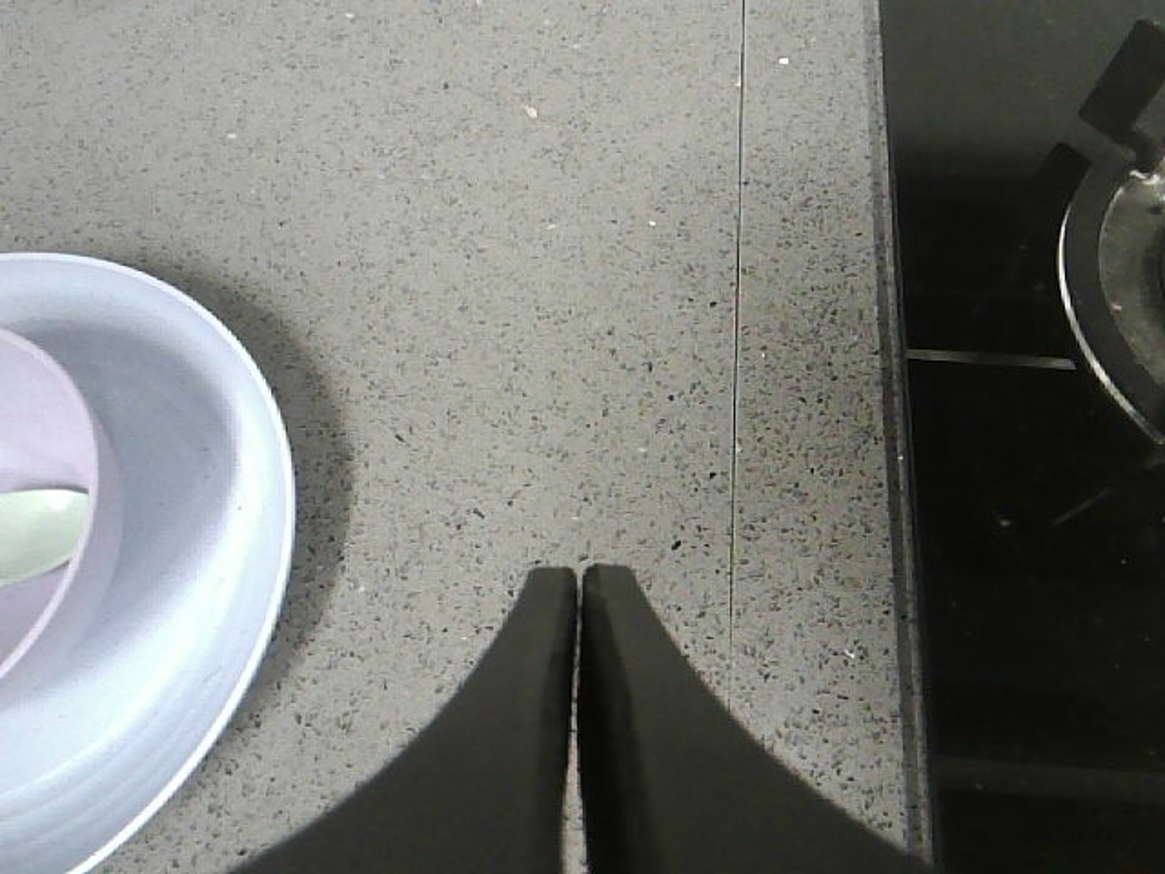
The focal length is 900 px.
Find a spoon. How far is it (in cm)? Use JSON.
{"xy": [42, 519], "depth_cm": 29.8}
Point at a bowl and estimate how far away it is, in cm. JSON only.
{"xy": [55, 447], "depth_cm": 30.6}
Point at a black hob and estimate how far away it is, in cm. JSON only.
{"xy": [1033, 308], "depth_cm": 33.9}
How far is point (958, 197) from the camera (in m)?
0.363
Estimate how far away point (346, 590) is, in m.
0.300
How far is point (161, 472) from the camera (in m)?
0.317
